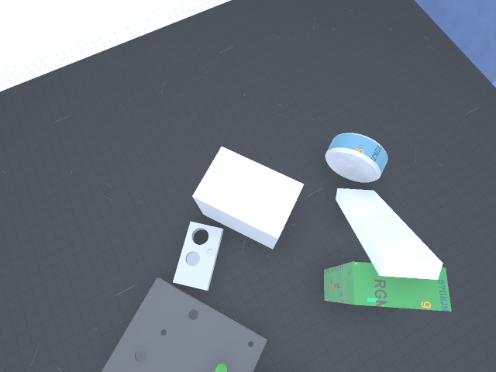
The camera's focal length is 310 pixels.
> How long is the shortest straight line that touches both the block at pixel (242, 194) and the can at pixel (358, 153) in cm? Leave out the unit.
8.0
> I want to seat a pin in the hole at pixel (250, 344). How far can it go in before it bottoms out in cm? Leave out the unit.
0.9
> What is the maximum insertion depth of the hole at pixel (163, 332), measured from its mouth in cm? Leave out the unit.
0.5
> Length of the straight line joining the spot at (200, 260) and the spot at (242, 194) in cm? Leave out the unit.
12.9
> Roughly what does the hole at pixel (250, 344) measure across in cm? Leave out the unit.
0.8
